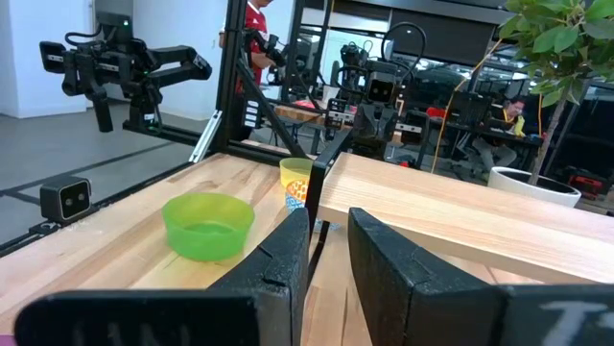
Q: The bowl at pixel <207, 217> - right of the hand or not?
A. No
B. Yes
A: A
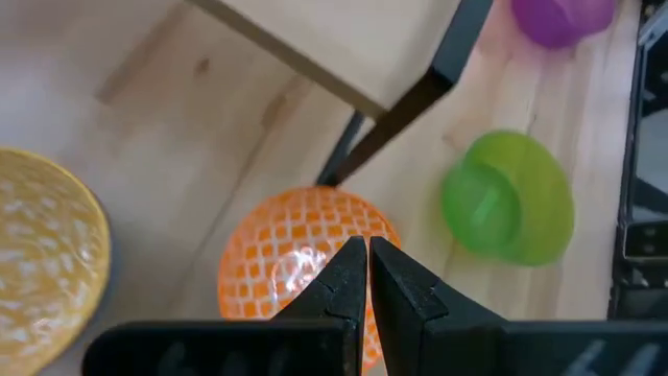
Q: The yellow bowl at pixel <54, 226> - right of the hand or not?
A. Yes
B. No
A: B
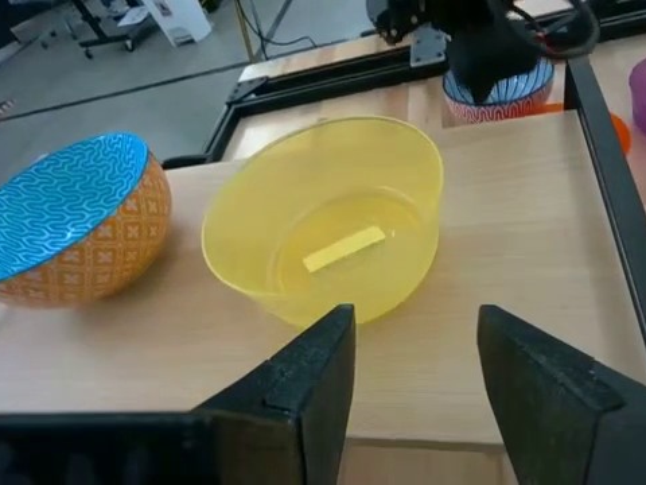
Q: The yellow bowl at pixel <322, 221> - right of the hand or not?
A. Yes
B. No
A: B
